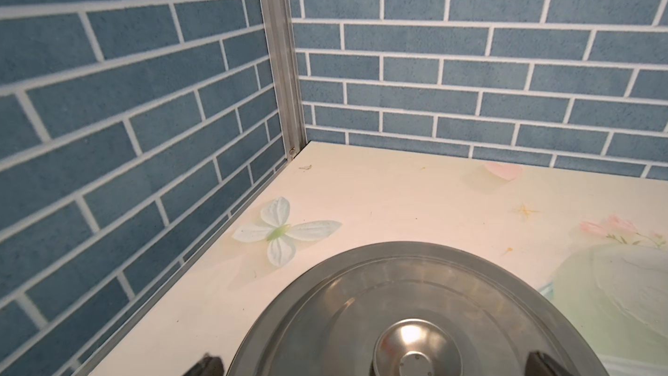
Q: lateral offset of the lid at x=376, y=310 from the end effector's fingertips. (in centimetres)

right 0.2

Along the approach direction, how far is the lid past the fingertips? (in centimetres) Just the number.

13.1

